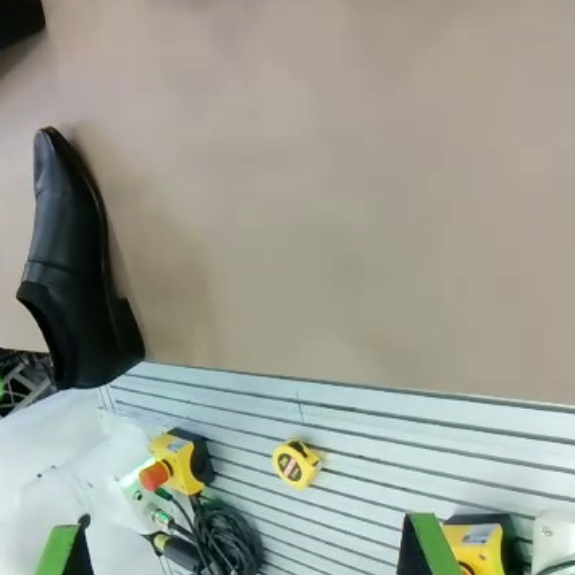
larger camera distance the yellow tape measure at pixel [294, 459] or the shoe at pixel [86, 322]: the yellow tape measure
